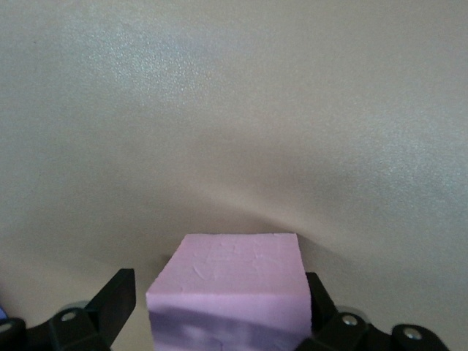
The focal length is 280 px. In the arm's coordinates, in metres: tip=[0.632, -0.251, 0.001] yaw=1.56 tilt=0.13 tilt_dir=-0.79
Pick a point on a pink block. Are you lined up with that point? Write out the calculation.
Pink block: at (231, 292)
Where the gripper would land: (220, 279)
Gap right in the image ~ 0.014 m
Gap up in the image ~ 0.030 m, ignoring height (the point only appears below the landing spot because of the viewpoint)
Image right, in the arm's axes = (cos(yaw), sin(yaw)) = (cos(1.56), sin(1.56)) = (0.011, 1.000)
Image up, in the arm's axes = (-sin(yaw), cos(yaw)) = (-1.000, 0.011)
Move = gap right * image right + gap up * image up = 0.014 * (0.011, 1.000) + 0.030 * (-1.000, 0.011) = (-0.030, 0.014) m
New position = tip + move = (0.632, -0.251) + (-0.030, 0.014) = (0.602, -0.237) m
Length of the move = sqrt((-0.030)**2 + 0.014**2) = 0.033 m
Lined up (within 0.02 m)? 0.033 >= 0.02, so no
